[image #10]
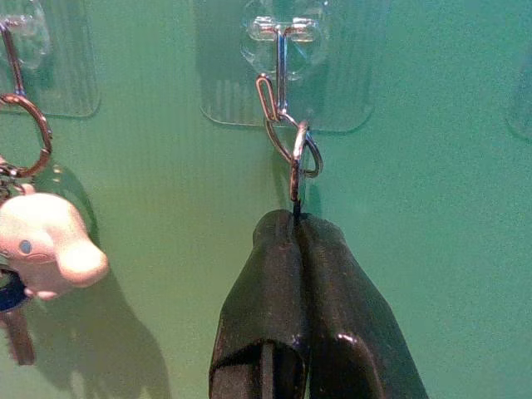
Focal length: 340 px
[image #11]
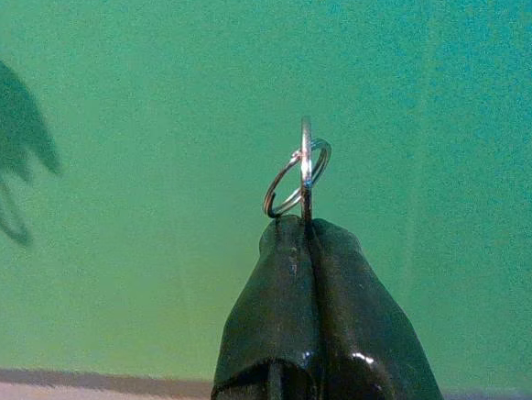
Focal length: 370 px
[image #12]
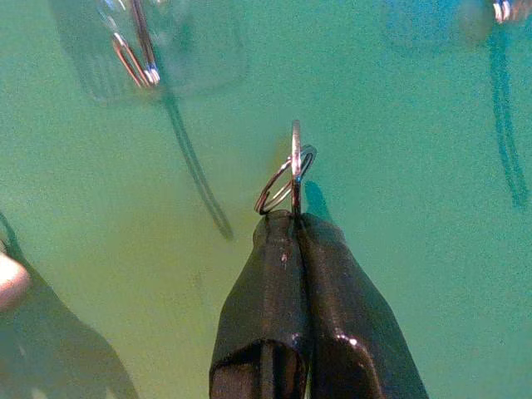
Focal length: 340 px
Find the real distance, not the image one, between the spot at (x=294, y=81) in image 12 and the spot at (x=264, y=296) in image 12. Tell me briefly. approx 0.071 metres
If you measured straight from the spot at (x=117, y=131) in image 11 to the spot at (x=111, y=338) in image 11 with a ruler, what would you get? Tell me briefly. Just about 0.157 metres.
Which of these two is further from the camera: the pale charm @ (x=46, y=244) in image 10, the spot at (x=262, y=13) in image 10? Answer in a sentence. It's the pale charm @ (x=46, y=244) in image 10.
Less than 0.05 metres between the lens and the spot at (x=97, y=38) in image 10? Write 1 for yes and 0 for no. 0
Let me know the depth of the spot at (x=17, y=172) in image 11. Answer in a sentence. It's roughly 0.214 metres from the lens.
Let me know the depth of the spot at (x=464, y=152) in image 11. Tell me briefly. About 0.184 metres from the camera.
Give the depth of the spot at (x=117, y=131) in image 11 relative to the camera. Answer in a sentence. It's 0.195 metres away.
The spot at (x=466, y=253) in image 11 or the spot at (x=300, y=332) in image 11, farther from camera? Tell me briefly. The spot at (x=466, y=253) in image 11.
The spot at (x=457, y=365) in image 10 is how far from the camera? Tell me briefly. 0.139 metres.
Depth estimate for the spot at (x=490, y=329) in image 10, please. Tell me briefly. Somewhere near 0.130 metres.
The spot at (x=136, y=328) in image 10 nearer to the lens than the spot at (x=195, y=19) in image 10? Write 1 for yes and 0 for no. 0
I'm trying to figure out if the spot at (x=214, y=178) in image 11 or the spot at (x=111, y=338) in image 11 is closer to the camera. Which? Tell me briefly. Looks like the spot at (x=214, y=178) in image 11.
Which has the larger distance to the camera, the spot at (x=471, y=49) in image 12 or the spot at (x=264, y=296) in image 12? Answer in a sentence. It would be the spot at (x=471, y=49) in image 12.
